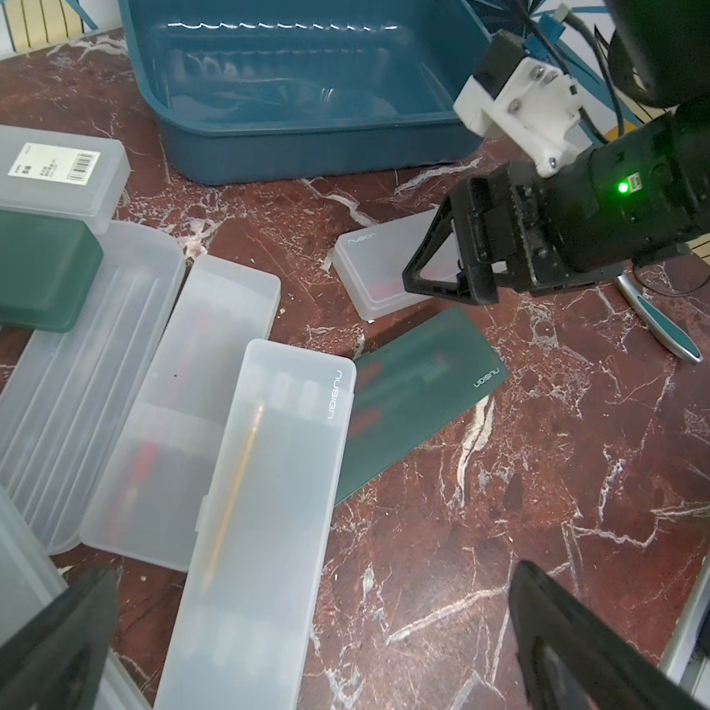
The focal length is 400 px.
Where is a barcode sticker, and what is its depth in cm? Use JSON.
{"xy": [54, 164], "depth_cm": 29.1}
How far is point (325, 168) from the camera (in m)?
0.37
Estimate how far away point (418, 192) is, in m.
0.41
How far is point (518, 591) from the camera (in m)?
0.09
